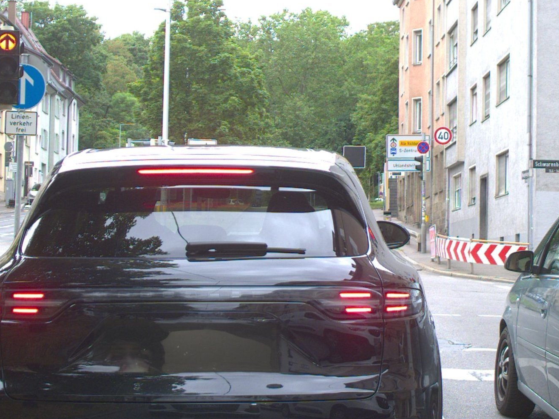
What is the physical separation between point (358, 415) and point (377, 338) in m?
0.32

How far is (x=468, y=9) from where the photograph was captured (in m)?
50.7

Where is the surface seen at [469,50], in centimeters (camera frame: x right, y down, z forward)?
(660, -548, 5064)

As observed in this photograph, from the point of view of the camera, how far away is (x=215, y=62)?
61986mm

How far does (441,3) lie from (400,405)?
55862 mm

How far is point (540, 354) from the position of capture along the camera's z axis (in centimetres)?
907

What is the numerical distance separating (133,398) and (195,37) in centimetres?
5720

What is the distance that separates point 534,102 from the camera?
3722 cm

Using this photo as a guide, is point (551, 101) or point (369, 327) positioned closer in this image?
point (369, 327)

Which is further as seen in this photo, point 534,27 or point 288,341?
point 534,27

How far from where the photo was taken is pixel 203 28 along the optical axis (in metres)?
61.7

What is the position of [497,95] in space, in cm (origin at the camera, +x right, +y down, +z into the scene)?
(661, -343, 4418)

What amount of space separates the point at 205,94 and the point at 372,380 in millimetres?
57849

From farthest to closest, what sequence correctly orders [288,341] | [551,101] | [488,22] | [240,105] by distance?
[240,105]
[488,22]
[551,101]
[288,341]

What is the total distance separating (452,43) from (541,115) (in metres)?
18.2

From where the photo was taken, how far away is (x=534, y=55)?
3751cm

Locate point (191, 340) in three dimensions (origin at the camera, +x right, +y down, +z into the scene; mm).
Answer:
(-312, 463, 5190)

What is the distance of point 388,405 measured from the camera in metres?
5.23

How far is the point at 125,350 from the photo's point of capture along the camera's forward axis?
5224mm

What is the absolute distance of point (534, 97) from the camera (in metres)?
37.3

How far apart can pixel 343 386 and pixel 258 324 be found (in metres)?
0.37

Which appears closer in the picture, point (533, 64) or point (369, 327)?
point (369, 327)

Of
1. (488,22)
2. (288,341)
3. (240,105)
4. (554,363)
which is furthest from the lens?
(240,105)
